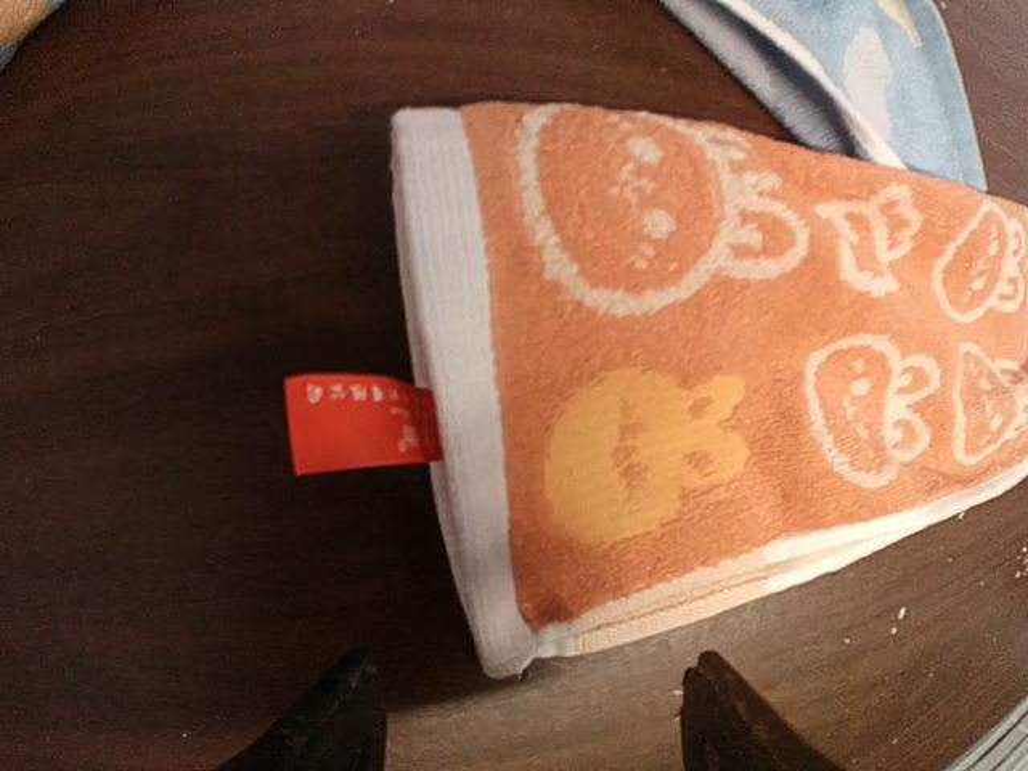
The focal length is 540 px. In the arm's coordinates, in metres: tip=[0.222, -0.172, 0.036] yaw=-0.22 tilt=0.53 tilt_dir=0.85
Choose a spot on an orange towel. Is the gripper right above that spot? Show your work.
Orange towel: at (718, 354)
Where the gripper would land: (514, 651)
Error right in the picture ≈ 0.044 m
Error up in the picture ≈ 0.064 m
Picture right, in the arm's axes = (cos(yaw), sin(yaw)) = (cos(-0.22), sin(-0.22)) = (0.976, -0.218)
Picture up, in the arm's axes = (-sin(yaw), cos(yaw)) = (0.218, 0.976)
Move = error right * picture right + error up * picture up = 0.044 * (0.976, -0.218) + 0.064 * (0.218, 0.976) = (0.057, 0.053) m
Target = tip + move = (0.222, -0.172) + (0.057, 0.053) = (0.279, -0.119) m
Distance to move = sqrt(0.057^2 + 0.053^2) = 0.078 m
Lined up (within 0.02 m)? 0.078 >= 0.02, so no
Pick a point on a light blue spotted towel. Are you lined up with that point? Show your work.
Light blue spotted towel: at (858, 76)
Where the gripper would land: (514, 651)
Error right in the picture ≈ 0.112 m
Error up in the picture ≈ 0.161 m
Picture right, in the arm's axes = (cos(yaw), sin(yaw)) = (cos(-0.22), sin(-0.22)) = (0.976, -0.218)
Picture up, in the arm's axes = (-sin(yaw), cos(yaw)) = (0.218, 0.976)
Move = error right * picture right + error up * picture up = 0.112 * (0.976, -0.218) + 0.161 * (0.218, 0.976) = (0.144, 0.133) m
Target = tip + move = (0.222, -0.172) + (0.144, 0.133) = (0.366, -0.039) m
Distance to move = sqrt(0.144^2 + 0.133^2) = 0.196 m
Lined up (within 0.02 m)? 0.196 >= 0.02, so no
